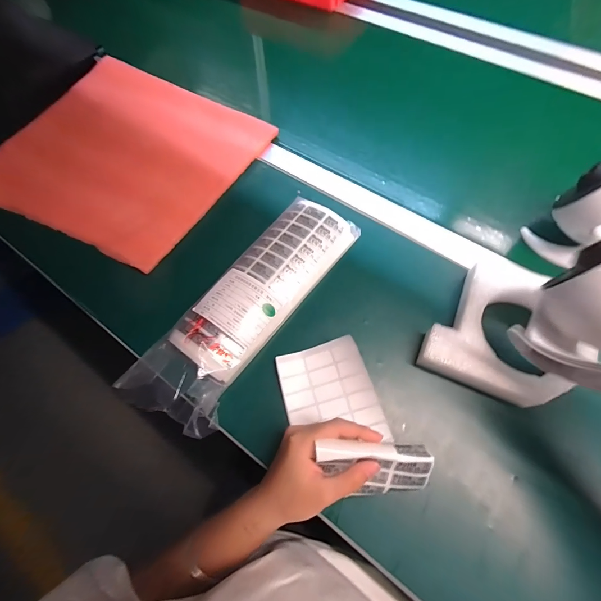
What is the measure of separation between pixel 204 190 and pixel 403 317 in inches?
13.91

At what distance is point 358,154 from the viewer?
1.174 m

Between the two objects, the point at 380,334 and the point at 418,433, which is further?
the point at 380,334

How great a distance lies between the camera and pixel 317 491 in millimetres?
282

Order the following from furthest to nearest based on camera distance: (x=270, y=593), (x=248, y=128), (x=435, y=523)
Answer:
(x=248, y=128)
(x=435, y=523)
(x=270, y=593)

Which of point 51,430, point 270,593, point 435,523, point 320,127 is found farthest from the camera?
point 51,430

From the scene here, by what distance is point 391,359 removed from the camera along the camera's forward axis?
0.388 meters

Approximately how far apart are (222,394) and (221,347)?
0.180ft

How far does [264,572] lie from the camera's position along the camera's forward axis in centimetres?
27.9

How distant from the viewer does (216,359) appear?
1.198 ft

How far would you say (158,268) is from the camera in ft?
1.483

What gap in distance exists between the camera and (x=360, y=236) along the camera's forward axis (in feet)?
1.478

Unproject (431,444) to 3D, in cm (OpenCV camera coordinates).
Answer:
(14.3, 15.8, 34.9)

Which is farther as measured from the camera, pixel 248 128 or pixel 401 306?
pixel 248 128

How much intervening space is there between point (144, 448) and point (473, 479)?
0.786 m

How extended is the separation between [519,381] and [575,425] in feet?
0.321

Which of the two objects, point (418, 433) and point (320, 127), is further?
point (320, 127)

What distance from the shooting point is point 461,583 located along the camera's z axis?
30.5cm

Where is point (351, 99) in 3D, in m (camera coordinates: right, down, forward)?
(0.164, -0.651, 1.028)

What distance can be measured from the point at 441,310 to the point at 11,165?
63.2cm

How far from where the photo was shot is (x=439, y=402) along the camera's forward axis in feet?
1.200

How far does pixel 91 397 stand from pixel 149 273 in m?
1.377

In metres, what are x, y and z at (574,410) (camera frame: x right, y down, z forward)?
(0.309, 0.124, 0.359)
